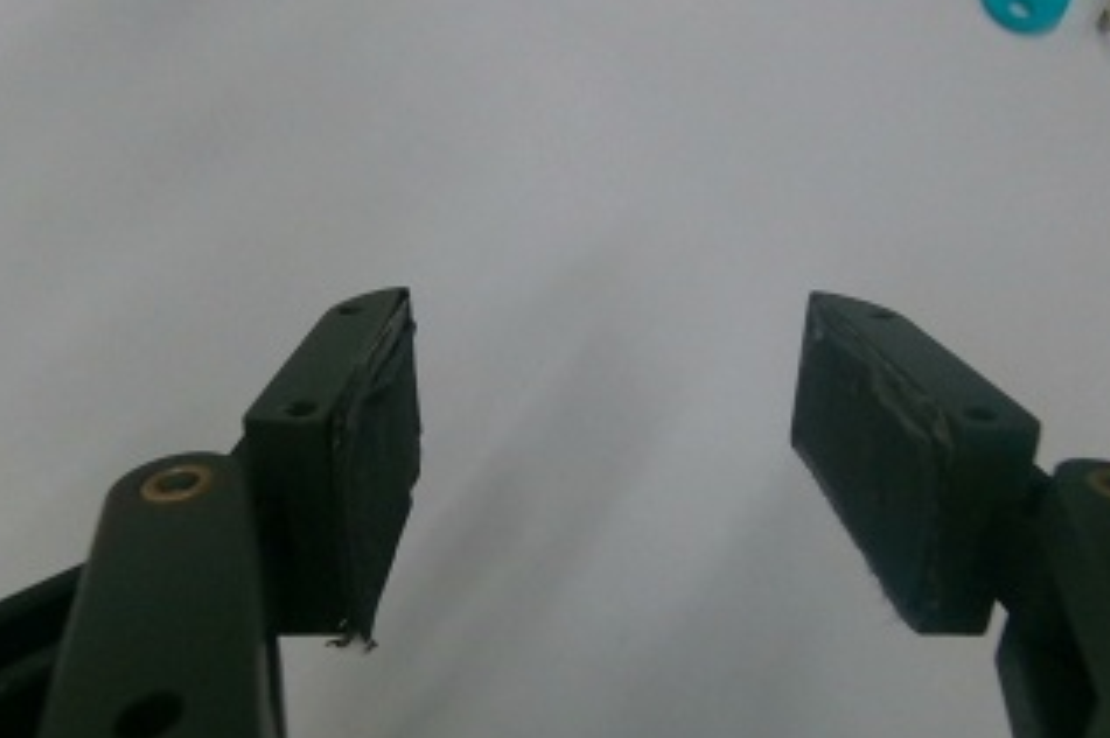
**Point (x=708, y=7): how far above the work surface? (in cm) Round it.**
0 centimeters

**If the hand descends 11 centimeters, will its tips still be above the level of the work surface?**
No

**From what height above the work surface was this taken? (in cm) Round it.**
16 centimeters

